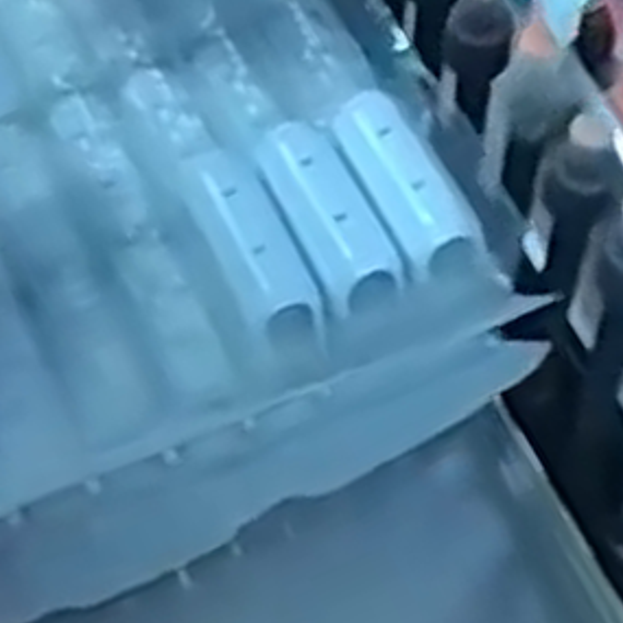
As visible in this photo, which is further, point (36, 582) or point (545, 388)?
point (545, 388)

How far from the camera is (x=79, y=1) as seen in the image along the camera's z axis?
2.156 feet

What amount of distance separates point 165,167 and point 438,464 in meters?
0.184

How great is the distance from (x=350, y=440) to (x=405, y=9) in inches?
7.13

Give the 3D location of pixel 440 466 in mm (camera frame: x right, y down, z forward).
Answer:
(55, 67, 701)

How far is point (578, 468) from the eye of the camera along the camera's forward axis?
66.2cm

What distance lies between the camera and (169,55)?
0.658 m

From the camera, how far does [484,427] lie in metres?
0.696

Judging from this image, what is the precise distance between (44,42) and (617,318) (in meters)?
0.260

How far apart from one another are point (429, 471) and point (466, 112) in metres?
0.160

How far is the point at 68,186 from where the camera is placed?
0.619 m

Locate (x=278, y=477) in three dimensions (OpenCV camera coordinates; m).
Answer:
(-0.012, 0.061, 0.599)

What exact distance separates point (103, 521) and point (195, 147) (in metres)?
0.145

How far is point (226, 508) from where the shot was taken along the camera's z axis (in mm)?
597

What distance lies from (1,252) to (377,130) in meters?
0.148

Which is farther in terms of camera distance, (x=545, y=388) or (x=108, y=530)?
(x=545, y=388)

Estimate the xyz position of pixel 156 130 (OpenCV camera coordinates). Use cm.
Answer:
(-6.0, -7.0, 61.9)

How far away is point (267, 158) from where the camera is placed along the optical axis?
0.603m

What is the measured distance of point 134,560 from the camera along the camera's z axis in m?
0.594

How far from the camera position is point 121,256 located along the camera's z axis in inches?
24.18

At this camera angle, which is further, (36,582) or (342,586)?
(342,586)
